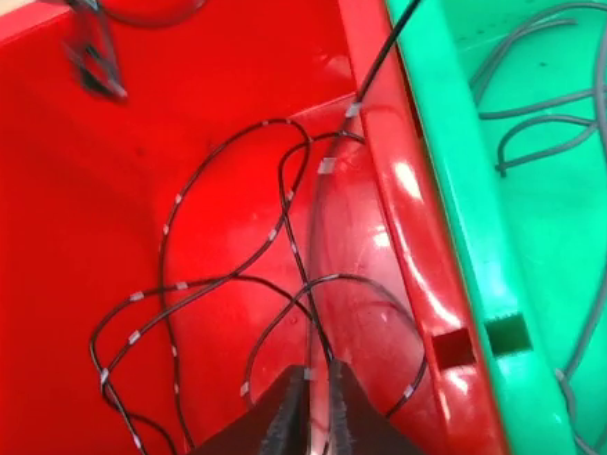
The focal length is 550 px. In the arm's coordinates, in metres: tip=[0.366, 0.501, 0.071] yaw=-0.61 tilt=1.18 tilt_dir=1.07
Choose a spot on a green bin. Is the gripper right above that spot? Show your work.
Green bin: pixel (530, 231)
Going straight down, the gripper lands at: (318, 375)
Gap right in the image ≈ 0.061 m
Gap up in the image ≈ 0.046 m
Image right, in the arm's axes = (cos(yaw), sin(yaw)) = (cos(-0.61), sin(-0.61)) = (0.820, -0.573)
Image up, in the arm's axes = (-sin(yaw), cos(yaw)) = (0.573, 0.820)
Move = gap right × image right + gap up × image up = 0.061 × (0.820, -0.573) + 0.046 × (0.573, 0.820) = (0.076, 0.003) m
New position = tip + move = (0.366, 0.501) + (0.076, 0.003) = (0.442, 0.504) m
Length of the move = √(0.076² + 0.003²) = 0.076 m
Lined up (within 0.02 m)? 0.076 ≥ 0.02, so no
